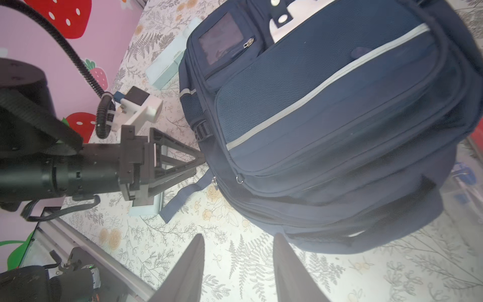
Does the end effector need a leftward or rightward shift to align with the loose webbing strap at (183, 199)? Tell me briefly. Left, judging by the image.
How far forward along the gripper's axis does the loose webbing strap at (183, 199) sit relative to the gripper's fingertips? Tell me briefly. Around 7.0 inches forward.
